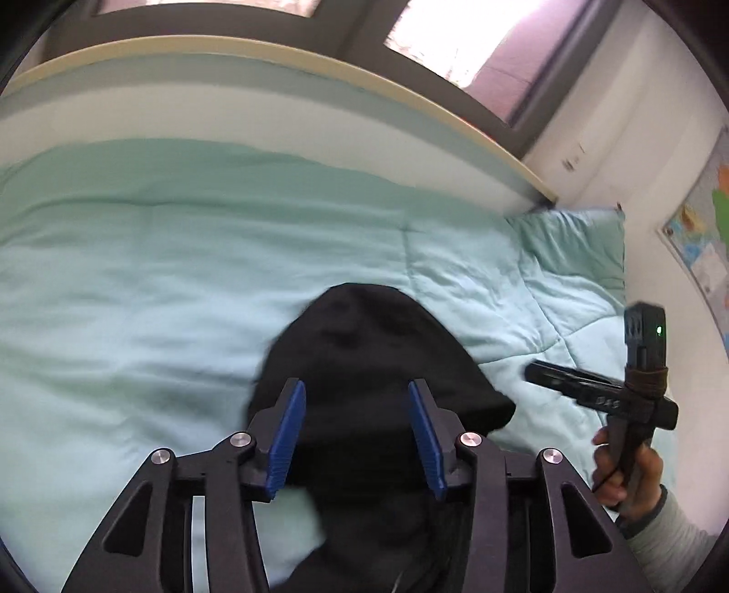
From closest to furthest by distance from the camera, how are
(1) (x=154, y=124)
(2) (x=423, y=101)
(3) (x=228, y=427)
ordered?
(3) (x=228, y=427) → (1) (x=154, y=124) → (2) (x=423, y=101)

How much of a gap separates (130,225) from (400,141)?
434 mm

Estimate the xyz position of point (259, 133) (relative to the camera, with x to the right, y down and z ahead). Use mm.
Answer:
(-149, -261, 340)

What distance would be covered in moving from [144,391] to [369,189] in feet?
1.363

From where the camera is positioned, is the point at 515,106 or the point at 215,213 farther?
the point at 515,106

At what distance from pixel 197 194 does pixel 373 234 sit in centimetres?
25.2

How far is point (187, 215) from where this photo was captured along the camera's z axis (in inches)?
10.83

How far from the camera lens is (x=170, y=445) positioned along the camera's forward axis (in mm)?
168

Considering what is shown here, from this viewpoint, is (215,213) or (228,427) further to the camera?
(215,213)

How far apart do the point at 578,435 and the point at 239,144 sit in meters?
0.767

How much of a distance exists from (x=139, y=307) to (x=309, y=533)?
254 mm

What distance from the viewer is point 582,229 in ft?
1.762

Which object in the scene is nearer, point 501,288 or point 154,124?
point 154,124

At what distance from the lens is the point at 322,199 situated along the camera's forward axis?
0.379 m

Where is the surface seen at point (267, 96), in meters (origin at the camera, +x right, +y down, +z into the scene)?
(-0.131, -0.300, 0.298)

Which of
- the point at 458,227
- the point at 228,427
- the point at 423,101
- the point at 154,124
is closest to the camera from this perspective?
the point at 228,427

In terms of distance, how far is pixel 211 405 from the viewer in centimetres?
20.5

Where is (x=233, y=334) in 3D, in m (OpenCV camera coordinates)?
(-0.120, 0.024, 0.249)

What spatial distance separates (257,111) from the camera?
31.2 cm

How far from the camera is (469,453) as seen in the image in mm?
68

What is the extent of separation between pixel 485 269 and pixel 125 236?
22.95 inches

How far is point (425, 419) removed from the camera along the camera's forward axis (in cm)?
8.9

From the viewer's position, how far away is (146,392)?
0.178m
